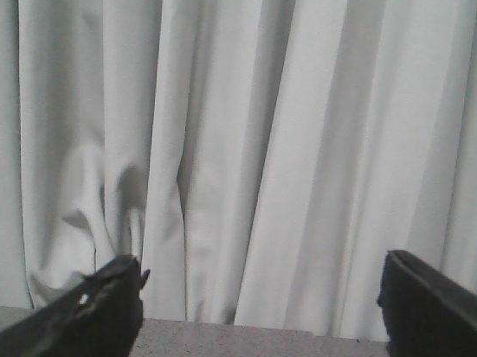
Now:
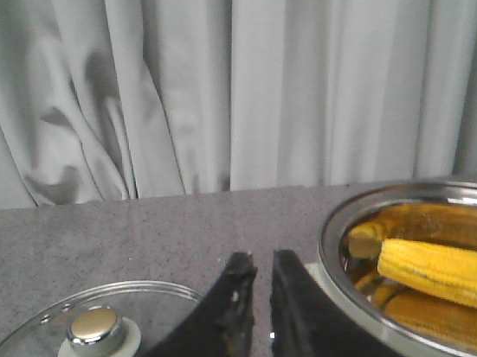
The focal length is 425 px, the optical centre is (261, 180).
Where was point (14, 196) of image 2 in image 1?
[11, 293]
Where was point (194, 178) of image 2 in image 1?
[199, 304]
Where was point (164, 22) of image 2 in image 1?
[204, 151]
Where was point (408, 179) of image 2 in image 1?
hidden
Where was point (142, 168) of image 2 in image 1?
[148, 286]
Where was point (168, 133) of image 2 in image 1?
[183, 253]
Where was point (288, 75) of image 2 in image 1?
[313, 218]
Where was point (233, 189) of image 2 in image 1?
[237, 324]
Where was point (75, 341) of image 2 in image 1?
out of view
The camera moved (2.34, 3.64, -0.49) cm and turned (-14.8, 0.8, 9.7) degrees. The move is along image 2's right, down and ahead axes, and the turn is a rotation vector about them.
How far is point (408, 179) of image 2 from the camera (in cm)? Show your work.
In image 1: hidden, so can't triangulate
Depth ≈ 76.4 cm
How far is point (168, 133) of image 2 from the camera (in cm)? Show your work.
In image 1: (183, 253)
Lens distortion: small
Without the rotation = (183, 253) rotated by (14.8, -0.8, -9.7) degrees = (182, 155)
Disparity in y = 155 − 133 = 22 px
Pixels from centre = 155 − 180 = -25 px
Depth = (focal length × move down − pixels from centre × move ahead) ÷ disparity = (425 × 3.64 − (-25) × (-0.49)) ÷ 22 = (1547 − 12.25) ÷ 22 = 1534.75 ÷ 22 = 69.8 cm
